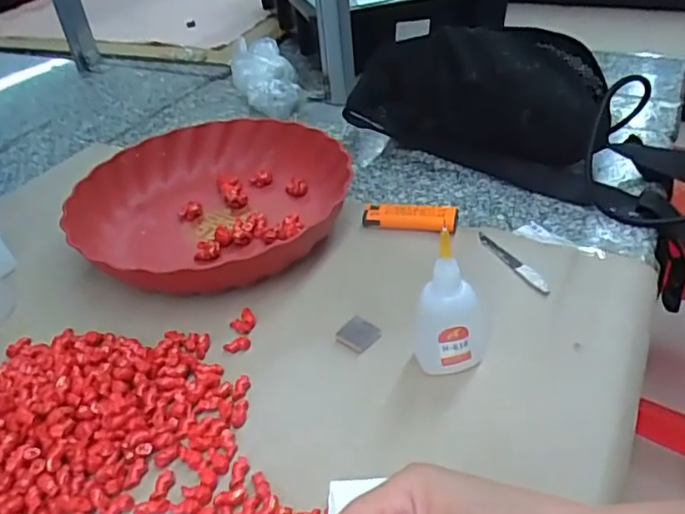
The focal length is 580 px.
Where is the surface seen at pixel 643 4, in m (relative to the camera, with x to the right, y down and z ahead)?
(0.478, -0.401, 0.919)

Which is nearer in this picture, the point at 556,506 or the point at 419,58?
the point at 556,506

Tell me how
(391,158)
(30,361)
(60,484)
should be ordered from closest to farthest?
1. (60,484)
2. (30,361)
3. (391,158)

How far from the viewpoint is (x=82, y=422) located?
34.8cm

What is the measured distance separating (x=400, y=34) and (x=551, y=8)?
31.5 centimetres

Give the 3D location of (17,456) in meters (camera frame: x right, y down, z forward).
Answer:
(-0.185, 0.113, 0.326)

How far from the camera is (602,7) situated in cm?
94.8

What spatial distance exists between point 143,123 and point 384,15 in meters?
0.356

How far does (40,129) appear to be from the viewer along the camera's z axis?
761 millimetres

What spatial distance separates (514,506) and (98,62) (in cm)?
97.5

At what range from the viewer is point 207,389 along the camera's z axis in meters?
0.372

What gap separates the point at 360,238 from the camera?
49.9 cm

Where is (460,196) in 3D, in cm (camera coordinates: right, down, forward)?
(11.0, -5.6, 53.7)

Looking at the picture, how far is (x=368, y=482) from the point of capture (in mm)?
312

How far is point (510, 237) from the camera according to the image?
0.476 m

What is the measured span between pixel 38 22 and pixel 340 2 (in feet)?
2.658

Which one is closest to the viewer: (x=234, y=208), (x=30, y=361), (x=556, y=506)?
(x=556, y=506)

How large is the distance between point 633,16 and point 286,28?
0.572m

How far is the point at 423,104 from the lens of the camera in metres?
0.565

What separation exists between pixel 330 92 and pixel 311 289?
1.203 feet

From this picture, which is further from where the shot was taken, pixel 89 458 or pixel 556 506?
pixel 89 458

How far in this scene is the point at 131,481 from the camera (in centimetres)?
32.7
